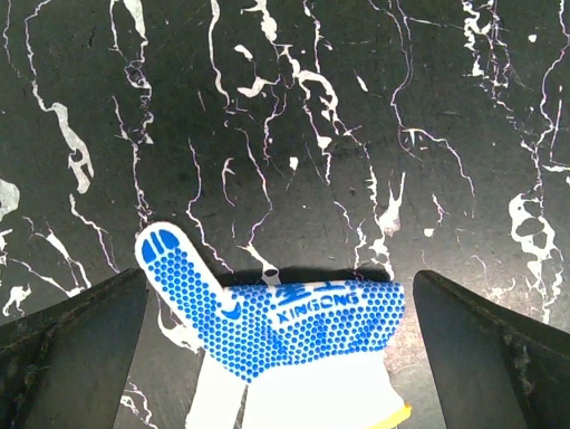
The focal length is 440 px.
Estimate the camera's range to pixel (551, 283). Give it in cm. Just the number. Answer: 26.8
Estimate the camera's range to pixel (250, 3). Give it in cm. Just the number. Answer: 24.6
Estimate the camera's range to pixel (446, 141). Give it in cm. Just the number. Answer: 25.7
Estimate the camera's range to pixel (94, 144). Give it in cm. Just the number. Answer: 24.9
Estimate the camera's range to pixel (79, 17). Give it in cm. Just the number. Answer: 24.2
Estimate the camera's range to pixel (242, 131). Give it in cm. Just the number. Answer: 25.2
